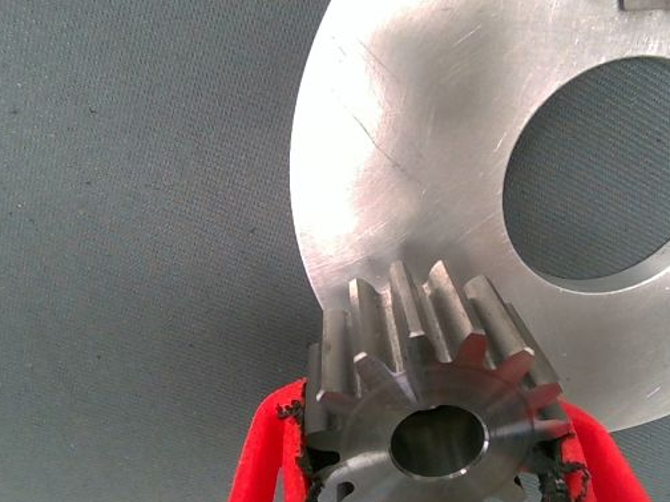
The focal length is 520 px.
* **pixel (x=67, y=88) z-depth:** 4 inches
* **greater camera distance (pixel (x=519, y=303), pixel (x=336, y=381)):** pixel (x=519, y=303)
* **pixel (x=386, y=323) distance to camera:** 3 inches
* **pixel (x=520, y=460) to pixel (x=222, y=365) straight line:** 3 inches
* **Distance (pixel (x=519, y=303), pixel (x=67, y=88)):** 4 inches
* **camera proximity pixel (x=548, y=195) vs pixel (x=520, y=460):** pixel (x=520, y=460)
